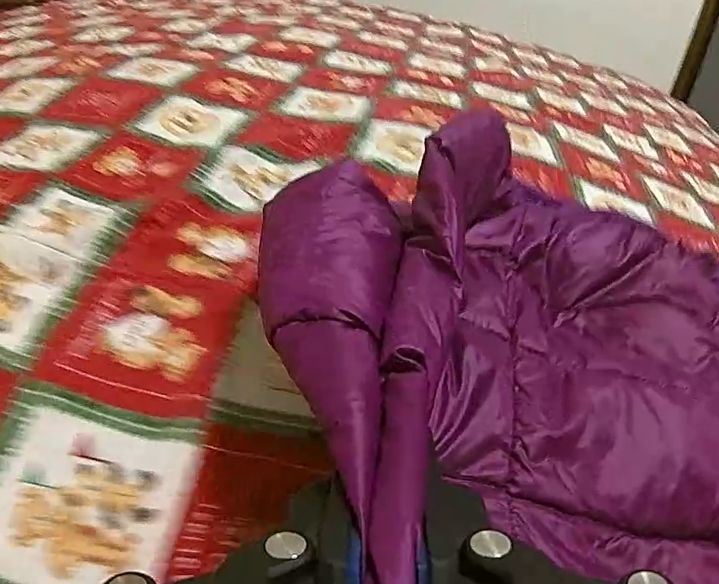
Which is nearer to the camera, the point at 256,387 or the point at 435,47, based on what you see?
the point at 256,387

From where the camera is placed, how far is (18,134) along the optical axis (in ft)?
1.168

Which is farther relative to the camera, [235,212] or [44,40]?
[44,40]

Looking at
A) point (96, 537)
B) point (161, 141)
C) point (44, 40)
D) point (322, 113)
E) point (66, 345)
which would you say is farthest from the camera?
point (44, 40)

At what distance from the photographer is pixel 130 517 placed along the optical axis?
154 millimetres

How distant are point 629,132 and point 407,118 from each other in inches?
15.85

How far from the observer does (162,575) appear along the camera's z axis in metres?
0.140

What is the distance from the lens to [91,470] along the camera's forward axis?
0.538ft

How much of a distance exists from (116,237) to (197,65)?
0.346 m

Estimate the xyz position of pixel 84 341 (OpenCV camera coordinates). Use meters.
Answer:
(-0.125, 0.022, 0.211)

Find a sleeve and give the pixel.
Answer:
(350, 335)

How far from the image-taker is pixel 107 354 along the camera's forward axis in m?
0.209

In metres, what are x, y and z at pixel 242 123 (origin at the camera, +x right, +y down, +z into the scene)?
(-0.103, -0.148, 0.428)

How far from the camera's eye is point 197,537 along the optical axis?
0.505 feet

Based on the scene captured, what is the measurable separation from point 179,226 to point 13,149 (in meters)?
0.194

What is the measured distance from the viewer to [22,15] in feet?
2.478

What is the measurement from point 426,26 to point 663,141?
1.902 ft

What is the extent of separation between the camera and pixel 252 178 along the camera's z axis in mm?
352
